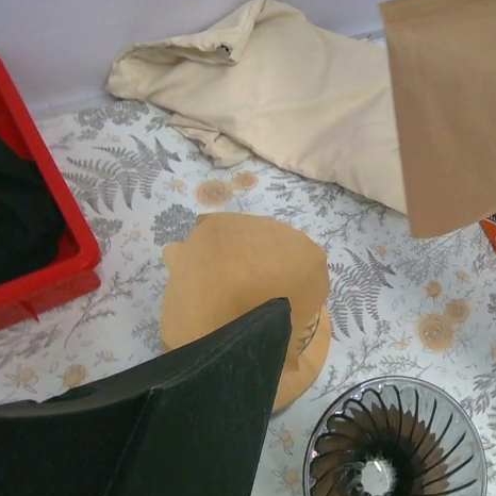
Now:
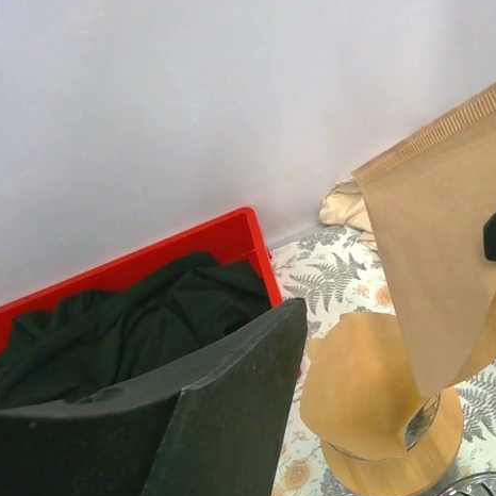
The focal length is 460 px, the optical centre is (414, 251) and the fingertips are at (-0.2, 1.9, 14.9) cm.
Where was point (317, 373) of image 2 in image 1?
[177, 283]
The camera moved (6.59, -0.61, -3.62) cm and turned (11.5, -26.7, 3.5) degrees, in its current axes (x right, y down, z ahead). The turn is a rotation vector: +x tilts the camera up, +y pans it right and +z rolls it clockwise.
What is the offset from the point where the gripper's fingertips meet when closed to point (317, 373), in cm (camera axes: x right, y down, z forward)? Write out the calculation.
Match in image 1: (177, 283)
Lens distortion: small
With the camera's turn undone = (177, 283) rotated by (-11.5, 26.7, -3.5) degrees = (411, 378)
Shift in x = 411 − 317 = 94 px
Pixels from centre = 411 − 414 = -3 px
Depth = (focal length × move right − pixels from centre × move ahead) / shift = (460 × 6.59 − (-3) × (-3.62)) / 94 = (3031.4 − 10.86) / 94 = 3020.54 / 94 = 32.1 cm
Right of the camera = (x − centre x) × depth / focal length = (317 − 414) × 32.1 / 460 = -6.8 cm
Down from the camera = (y − centre y) × depth / focal length = (373 − 251) × 32.1 / 460 = 8.5 cm
Offset = (right, down, depth) − fingertips = (-6.8, 8.5, 32.1) − (-0.2, 1.9, 14.9) = (-6.6, 6.6, 17.2) cm
Is that point where the fingertips would close? no
